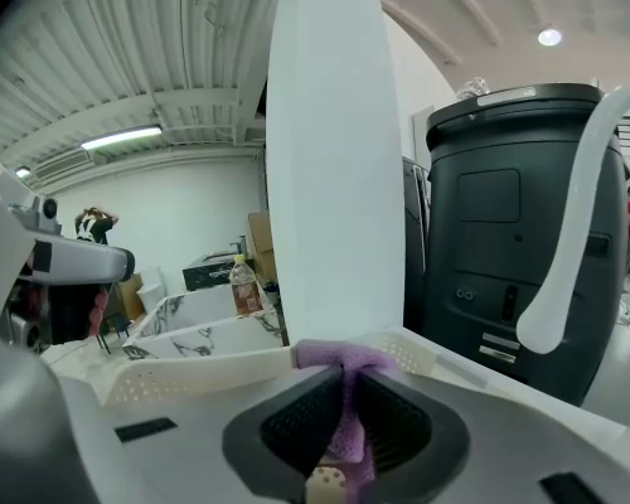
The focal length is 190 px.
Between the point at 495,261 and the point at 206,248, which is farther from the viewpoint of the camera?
the point at 206,248

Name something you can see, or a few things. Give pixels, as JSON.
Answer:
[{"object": "small purple cloth towel", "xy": [345, 363]}]

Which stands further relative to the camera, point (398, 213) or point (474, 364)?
point (398, 213)

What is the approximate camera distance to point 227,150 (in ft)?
10.805

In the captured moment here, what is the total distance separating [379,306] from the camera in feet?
1.248

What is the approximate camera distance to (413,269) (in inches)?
30.85

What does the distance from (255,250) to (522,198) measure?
140.4 centimetres

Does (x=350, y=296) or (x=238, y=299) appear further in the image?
(x=238, y=299)

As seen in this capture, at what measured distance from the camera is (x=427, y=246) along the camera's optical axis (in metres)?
0.521

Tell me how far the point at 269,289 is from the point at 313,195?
5.494ft

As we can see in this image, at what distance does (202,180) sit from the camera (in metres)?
3.313

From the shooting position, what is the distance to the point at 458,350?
0.398m

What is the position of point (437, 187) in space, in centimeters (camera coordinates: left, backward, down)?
(-34.0, -46.3, -19.6)

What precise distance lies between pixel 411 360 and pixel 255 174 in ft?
13.174

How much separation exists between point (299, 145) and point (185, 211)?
3.795 meters

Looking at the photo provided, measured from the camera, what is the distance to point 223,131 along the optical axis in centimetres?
300.7

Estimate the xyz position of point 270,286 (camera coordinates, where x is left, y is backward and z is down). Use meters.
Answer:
(0.446, -1.868, 0.334)

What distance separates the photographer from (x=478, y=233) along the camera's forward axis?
1.164 ft
